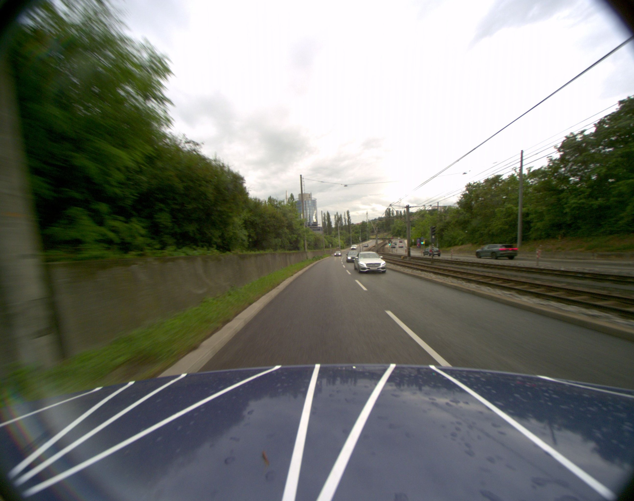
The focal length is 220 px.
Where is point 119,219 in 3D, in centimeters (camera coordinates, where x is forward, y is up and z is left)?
(612, 92, 545)

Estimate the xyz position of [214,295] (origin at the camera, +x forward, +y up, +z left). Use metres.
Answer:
(6.60, -1.25, 3.06)

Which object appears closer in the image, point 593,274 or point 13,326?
point 13,326

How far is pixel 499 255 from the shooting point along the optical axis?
23.1 metres

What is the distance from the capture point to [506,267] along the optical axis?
14.9 meters

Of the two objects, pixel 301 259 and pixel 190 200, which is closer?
pixel 190 200

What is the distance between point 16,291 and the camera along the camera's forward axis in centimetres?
236

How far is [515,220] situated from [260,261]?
32.8 meters

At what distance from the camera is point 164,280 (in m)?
4.64

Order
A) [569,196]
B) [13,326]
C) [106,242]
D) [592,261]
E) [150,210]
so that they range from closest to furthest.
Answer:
1. [13,326]
2. [106,242]
3. [150,210]
4. [592,261]
5. [569,196]

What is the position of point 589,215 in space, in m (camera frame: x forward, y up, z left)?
(19.89, 3.33, -24.20)

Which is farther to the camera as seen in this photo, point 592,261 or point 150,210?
point 592,261

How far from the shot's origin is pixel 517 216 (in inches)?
1099

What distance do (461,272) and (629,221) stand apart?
15643 millimetres

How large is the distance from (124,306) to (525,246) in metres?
35.8

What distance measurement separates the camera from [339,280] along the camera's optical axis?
39.0ft

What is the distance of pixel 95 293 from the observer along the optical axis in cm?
324

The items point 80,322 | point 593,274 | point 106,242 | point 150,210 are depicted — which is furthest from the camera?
point 593,274

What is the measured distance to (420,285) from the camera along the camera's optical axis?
9.86 meters

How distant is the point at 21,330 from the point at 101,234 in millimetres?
3091

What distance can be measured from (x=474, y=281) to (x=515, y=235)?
85.8ft

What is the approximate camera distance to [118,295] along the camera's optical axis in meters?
3.60

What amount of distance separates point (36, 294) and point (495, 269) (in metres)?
18.3
